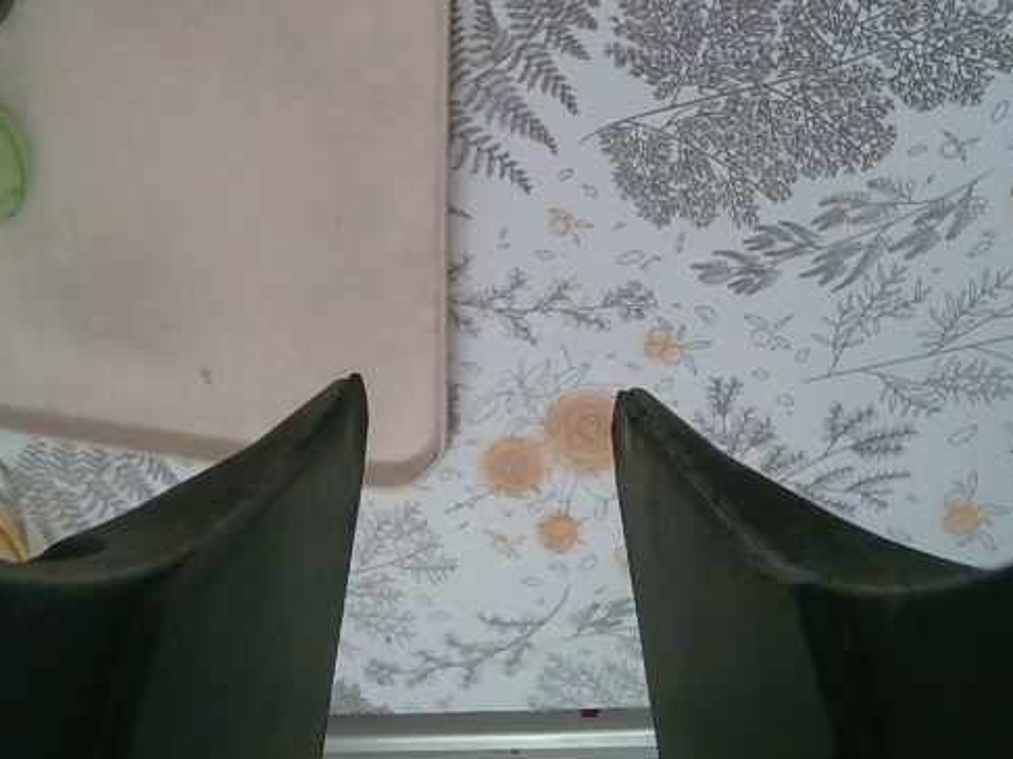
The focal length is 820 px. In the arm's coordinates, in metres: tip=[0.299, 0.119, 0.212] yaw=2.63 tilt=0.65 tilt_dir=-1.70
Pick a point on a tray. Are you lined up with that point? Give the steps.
Tray: pixel (217, 55)
Spot straight below the gripper: (631, 218)
Error right in the image ≈ -0.182 m
Error up in the image ≈ 0.064 m
Image right, in the arm's axes = (cos(yaw), sin(yaw)) = (cos(2.63), sin(2.63)) = (-0.872, 0.490)
Image up, in the arm's axes = (-sin(yaw), cos(yaw)) = (-0.490, -0.872)
Move = error right × image right + error up × image up = -0.182 × (-0.872, 0.490) + 0.064 × (-0.490, -0.872) = (0.127, -0.145) m
New position = tip + move = (0.299, 0.119) + (0.127, -0.145) = (0.426, -0.026) m
Length of the move = √(0.127² + (-0.145)²) = 0.193 m
Lined up (within 0.02 m)? 0.193 ≥ 0.02, so no
